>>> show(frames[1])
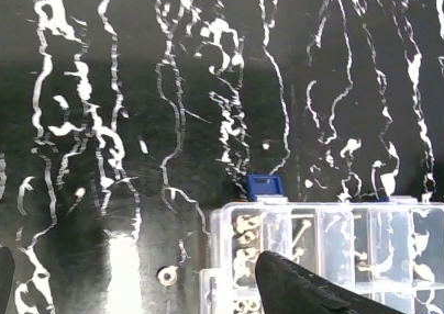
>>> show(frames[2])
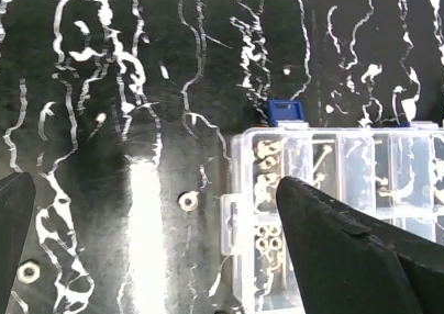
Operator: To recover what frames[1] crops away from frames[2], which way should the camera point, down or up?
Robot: down
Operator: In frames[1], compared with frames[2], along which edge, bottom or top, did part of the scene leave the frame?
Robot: bottom
